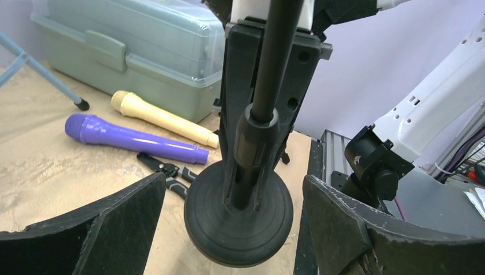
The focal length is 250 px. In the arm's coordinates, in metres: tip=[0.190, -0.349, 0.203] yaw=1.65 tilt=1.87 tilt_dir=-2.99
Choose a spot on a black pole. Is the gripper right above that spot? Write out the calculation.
Black pole: pixel (287, 11)
Spot straight below the gripper: (233, 179)
Offset right in the image ≈ 0.000 m
Offset up in the image ≈ -0.020 m, ignoring height (the point only appears above the landing spot because of the viewpoint)
Image right, in the arm's axes = (cos(yaw), sin(yaw)) = (cos(1.65), sin(1.65)) = (-0.079, 0.997)
Image up, in the arm's axes = (-sin(yaw), cos(yaw)) = (-0.997, -0.079)
Move = offset right * image right + offset up * image up = 0.000 * (-0.079, 0.997) + (-0.020) * (-0.997, -0.079) = (0.020, 0.002) m
Goal = tip + move = (0.190, -0.349) + (0.020, 0.002) = (0.210, -0.347) m
Length of the move = sqrt(0.020^2 + 0.002^2) = 0.02010 m
Lined up (within 0.02 m)? 0.02010 >= 0.02, so no
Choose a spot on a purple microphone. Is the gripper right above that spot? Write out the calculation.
Purple microphone: pixel (86, 128)
Spot straight below the gripper: (233, 179)
Offset right in the image ≈ -0.219 m
Offset up in the image ≈ 0.230 m
Image right, in the arm's axes = (cos(yaw), sin(yaw)) = (cos(1.65), sin(1.65)) = (-0.079, 0.997)
Image up, in the arm's axes = (-sin(yaw), cos(yaw)) = (-0.997, -0.079)
Move = offset right * image right + offset up * image up = -0.219 * (-0.079, 0.997) + 0.230 * (-0.997, -0.079) = (-0.212, -0.237) m
Goal = tip + move = (0.190, -0.349) + (-0.212, -0.237) = (-0.022, -0.586) m
Length of the move = sqrt((-0.212)^2 + (-0.237)^2) = 0.318 m
Lined up (within 0.02 m)? 0.318 >= 0.02, so no
